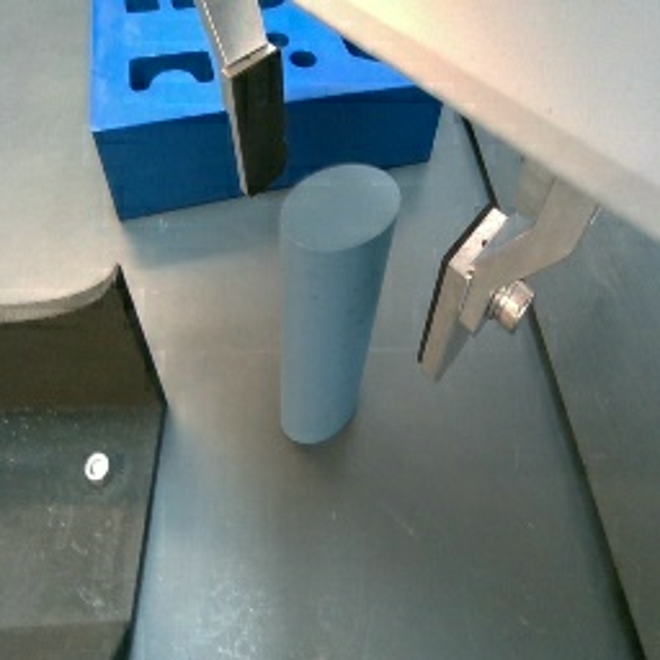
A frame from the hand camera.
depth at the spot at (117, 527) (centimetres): 16.7
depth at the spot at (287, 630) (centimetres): 16.1
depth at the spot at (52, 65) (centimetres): 33.4
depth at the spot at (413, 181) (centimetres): 29.7
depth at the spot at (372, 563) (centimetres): 17.5
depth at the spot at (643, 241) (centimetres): 20.7
